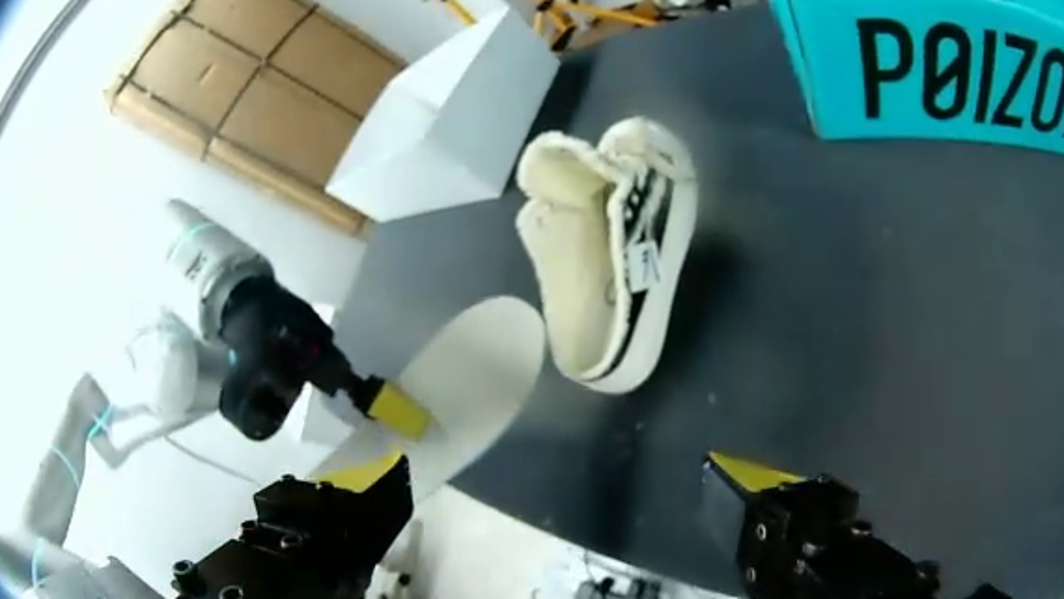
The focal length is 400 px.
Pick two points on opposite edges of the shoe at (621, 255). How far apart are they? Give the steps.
Physical size ≈ 13.0 cm
Endpoints: (529, 255), (686, 255)
Size in the image = 686 - 529 = 157 px
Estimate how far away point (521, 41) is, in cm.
49.2
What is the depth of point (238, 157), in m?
0.94
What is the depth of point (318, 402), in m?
1.06
